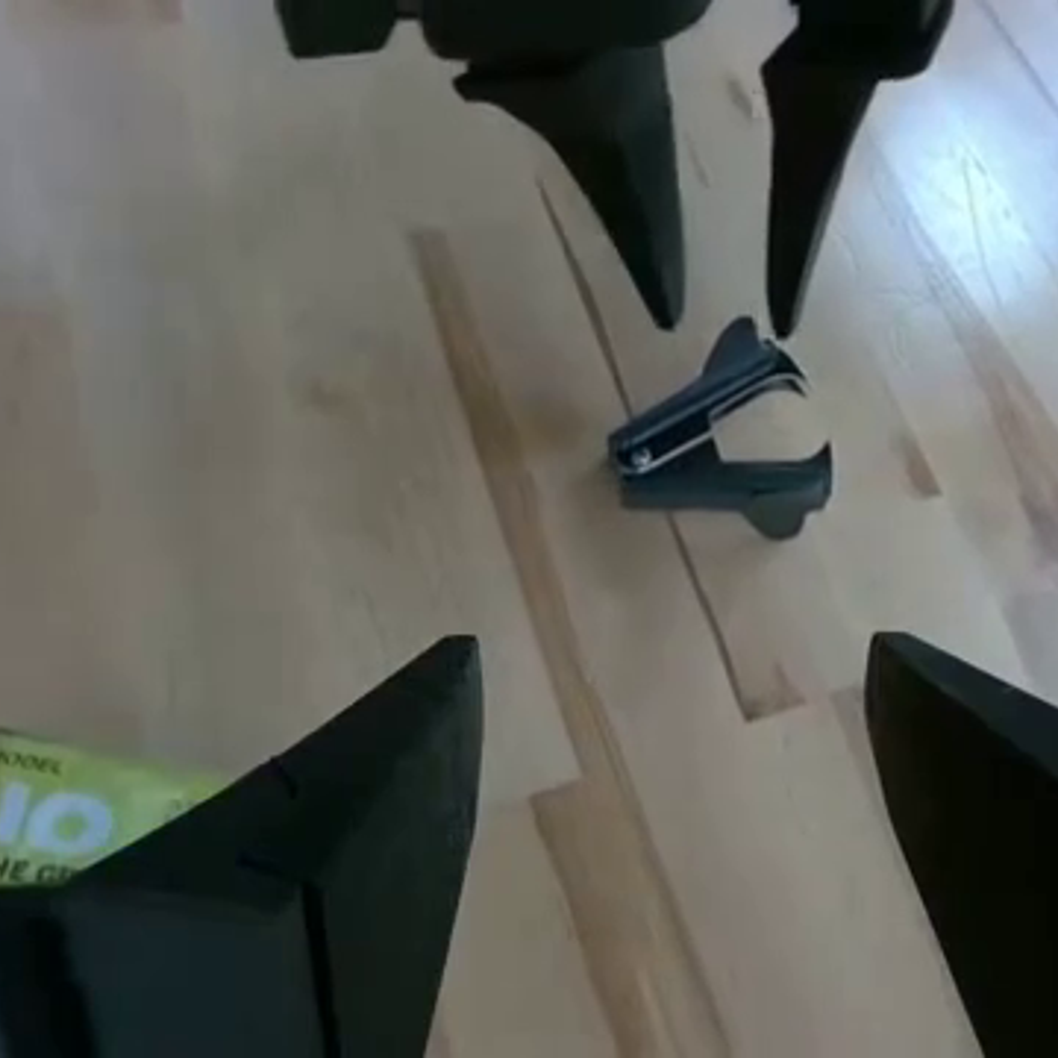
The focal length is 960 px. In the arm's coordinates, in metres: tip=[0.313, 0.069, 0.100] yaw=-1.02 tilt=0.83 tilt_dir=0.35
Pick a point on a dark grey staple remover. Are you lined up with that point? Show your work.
Dark grey staple remover: pixel (680, 474)
Going straight down, the gripper lands at: (539, 832)
Offset right in the picture ≈ 0.030 m
Offset up in the picture ≈ 0.086 m
Picture right, in the arm's axes = (cos(yaw), sin(yaw)) = (cos(-1.02), sin(-1.02)) = (0.523, -0.852)
Picture up, in the arm's axes = (-sin(yaw), cos(yaw)) = (0.852, 0.523)
Move = offset right * picture right + offset up * picture up = 0.030 * (0.523, -0.852) + 0.086 * (0.852, 0.523) = (0.089, 0.019) m
Goal = tip + move = (0.313, 0.069) + (0.089, 0.019) = (0.402, 0.088) m
Length of the move = sqrt(0.089^2 + 0.019^2) = 0.091 m
Lined up (within 0.02 m)? 0.091 >= 0.02, so no
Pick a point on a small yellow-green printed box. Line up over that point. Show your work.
Small yellow-green printed box: pixel (60, 803)
Going straight down, the gripper lands at: (539, 832)
Offset right in the picture ≈ -0.093 m
Offset up in the picture ≈ -0.002 m
Picture right, in the arm's axes = (cos(yaw), sin(yaw)) = (cos(-1.02), sin(-1.02)) = (0.523, -0.852)
Picture up, in the arm's axes = (-sin(yaw), cos(yaw)) = (0.852, 0.523)
Move = offset right * picture right + offset up * picture up = -0.093 * (0.523, -0.852) + (-0.002) * (0.852, 0.523) = (-0.050, 0.078) m
Goal = tip + move = (0.313, 0.069) + (-0.050, 0.078) = (0.263, 0.147) m
Length of the move = sqrt((-0.050)^2 + 0.078^2) = 0.093 m
Lined up before the move (within 0.02 m)? 0.093 >= 0.02, so no
